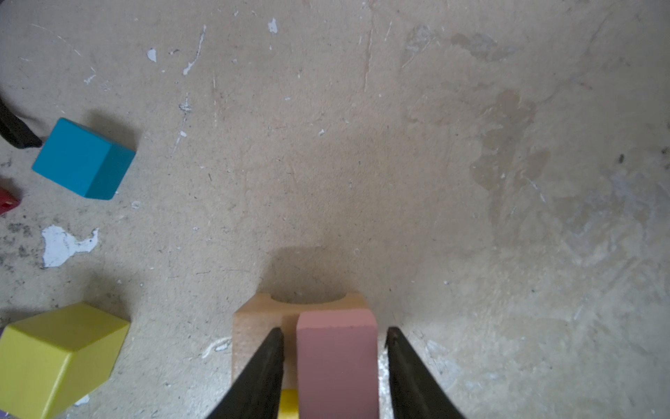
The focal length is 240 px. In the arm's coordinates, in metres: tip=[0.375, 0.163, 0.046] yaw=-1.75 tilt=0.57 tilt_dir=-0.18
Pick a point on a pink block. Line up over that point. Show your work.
Pink block: at (335, 362)
Going straight down, the gripper lands at: (331, 343)
Offset right in the picture ≈ 0.002 m
Offset up in the picture ≈ -0.003 m
Picture right, in the arm's axes = (cos(yaw), sin(yaw)) = (cos(-1.75), sin(-1.75)) = (-0.178, -0.984)
Picture up, in the arm's axes = (-sin(yaw), cos(yaw)) = (0.984, -0.178)
Move = offset right * picture right + offset up * picture up = 0.002 * (-0.178, -0.984) + (-0.003) * (0.984, -0.178) = (-0.003, -0.001) m
Goal = tip + move = (0.375, 0.163) + (-0.003, -0.001) = (0.372, 0.162) m
Length of the move = sqrt((-0.003)^2 + (-0.001)^2) = 0.003 m
Already lined up (within 0.02 m)? 0.003 < 0.02, so yes
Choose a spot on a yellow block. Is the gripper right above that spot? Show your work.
Yellow block: at (289, 401)
Going straight down, the gripper lands at: (331, 343)
Offset right in the picture ≈ -0.018 m
Offset up in the picture ≈ -0.024 m
Picture right, in the arm's axes = (cos(yaw), sin(yaw)) = (cos(-1.75), sin(-1.75)) = (-0.178, -0.984)
Picture up, in the arm's axes = (-sin(yaw), cos(yaw)) = (0.984, -0.178)
Move = offset right * picture right + offset up * picture up = -0.018 * (-0.178, -0.984) + (-0.024) * (0.984, -0.178) = (-0.020, 0.022) m
Goal = tip + move = (0.375, 0.163) + (-0.020, 0.022) = (0.355, 0.185) m
Length of the move = sqrt((-0.020)^2 + 0.022^2) = 0.030 m
Lined up (within 0.02 m)? 0.030 >= 0.02, so no
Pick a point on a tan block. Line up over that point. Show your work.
Tan block: at (254, 326)
Going straight down, the gripper lands at: (331, 343)
Offset right in the picture ≈ -0.032 m
Offset up in the picture ≈ 0.004 m
Picture right, in the arm's axes = (cos(yaw), sin(yaw)) = (cos(-1.75), sin(-1.75)) = (-0.178, -0.984)
Picture up, in the arm's axes = (-sin(yaw), cos(yaw)) = (0.984, -0.178)
Move = offset right * picture right + offset up * picture up = -0.032 * (-0.178, -0.984) + 0.004 * (0.984, -0.178) = (0.010, 0.031) m
Goal = tip + move = (0.375, 0.163) + (0.010, 0.031) = (0.385, 0.194) m
Length of the move = sqrt(0.010^2 + 0.031^2) = 0.033 m
Already lined up (within 0.02 m)? 0.033 >= 0.02, so no
